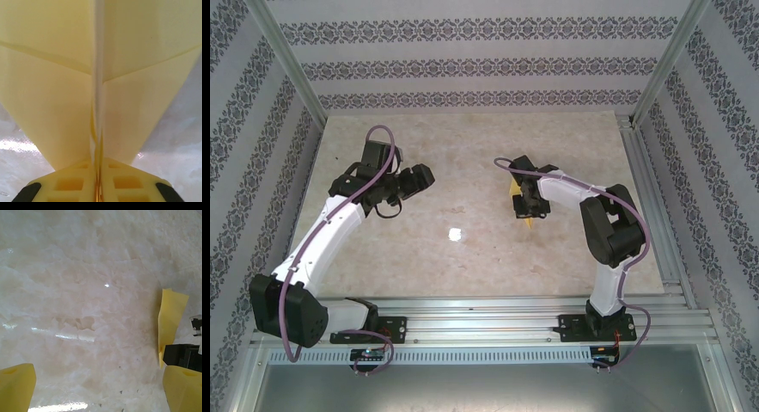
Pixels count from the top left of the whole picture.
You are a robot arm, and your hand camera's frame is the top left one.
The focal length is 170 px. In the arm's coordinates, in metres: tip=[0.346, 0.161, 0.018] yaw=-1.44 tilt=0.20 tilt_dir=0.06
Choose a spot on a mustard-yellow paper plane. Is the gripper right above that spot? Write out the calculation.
Mustard-yellow paper plane: at (48, 84)
Where the gripper would land: (99, 156)
Error right in the picture: about -0.027 m
Error up in the picture: about 0.045 m
Picture right, in the arm's axes = (cos(yaw), sin(yaw)) = (cos(-1.44), sin(-1.44)) = (0.130, -0.991)
Picture up, in the arm's axes = (-sin(yaw), cos(yaw)) = (0.991, 0.130)
Move = error right * picture right + error up * picture up = -0.027 * (0.130, -0.991) + 0.045 * (0.991, 0.130) = (0.041, 0.033) m
Goal = tip + move = (0.346, 0.161) + (0.041, 0.033) = (0.387, 0.194) m
Distance to move = sqrt(0.041^2 + 0.033^2) = 0.053 m
Lined up (within 0.02 m)? 0.053 >= 0.02, so no
